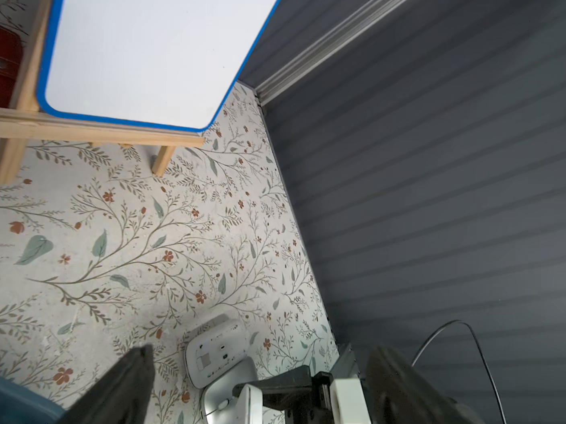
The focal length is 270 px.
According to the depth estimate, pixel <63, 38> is 7.3 inches from the camera.
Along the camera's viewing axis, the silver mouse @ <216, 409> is 13.3 inches out.
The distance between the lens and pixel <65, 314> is 9.7 inches.
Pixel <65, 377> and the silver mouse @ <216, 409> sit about 7.1 inches from each other.
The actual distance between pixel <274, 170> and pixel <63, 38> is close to 21.6 inches.
